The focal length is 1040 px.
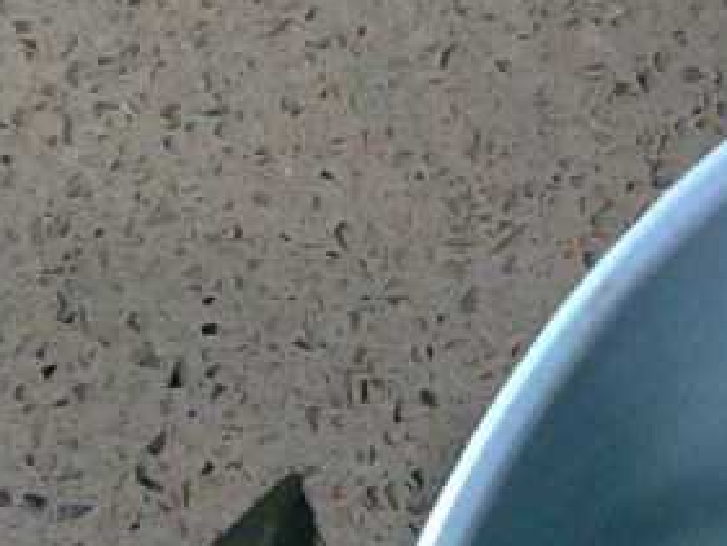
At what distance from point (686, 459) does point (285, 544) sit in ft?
0.117

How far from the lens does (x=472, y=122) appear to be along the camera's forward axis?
136 millimetres

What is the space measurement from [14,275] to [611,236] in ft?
0.258

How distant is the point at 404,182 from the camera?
0.136 m

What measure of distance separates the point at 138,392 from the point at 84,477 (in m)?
0.012

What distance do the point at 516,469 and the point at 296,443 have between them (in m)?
0.064

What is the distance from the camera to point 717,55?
0.433 ft

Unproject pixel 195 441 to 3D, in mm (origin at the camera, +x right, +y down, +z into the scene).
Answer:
(-20, 21, 131)

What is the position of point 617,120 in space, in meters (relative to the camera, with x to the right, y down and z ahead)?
(0.033, -0.020, 0.132)

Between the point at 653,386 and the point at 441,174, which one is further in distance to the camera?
the point at 441,174

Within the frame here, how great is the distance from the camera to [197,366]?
0.134 metres

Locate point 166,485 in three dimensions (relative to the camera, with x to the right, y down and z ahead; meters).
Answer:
(-0.024, 0.026, 0.130)

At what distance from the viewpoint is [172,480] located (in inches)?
5.12

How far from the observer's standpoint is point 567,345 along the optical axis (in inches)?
2.65

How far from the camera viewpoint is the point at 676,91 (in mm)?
132

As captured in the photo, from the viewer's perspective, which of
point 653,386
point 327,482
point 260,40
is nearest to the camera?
point 653,386

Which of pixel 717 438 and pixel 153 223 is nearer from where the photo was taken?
pixel 717 438

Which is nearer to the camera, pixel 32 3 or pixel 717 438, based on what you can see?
pixel 717 438

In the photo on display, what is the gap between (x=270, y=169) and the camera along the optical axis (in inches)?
5.54

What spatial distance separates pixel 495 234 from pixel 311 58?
0.037 metres

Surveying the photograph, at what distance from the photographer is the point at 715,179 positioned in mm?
69

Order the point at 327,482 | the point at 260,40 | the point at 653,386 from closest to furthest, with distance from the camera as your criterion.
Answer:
the point at 653,386, the point at 327,482, the point at 260,40
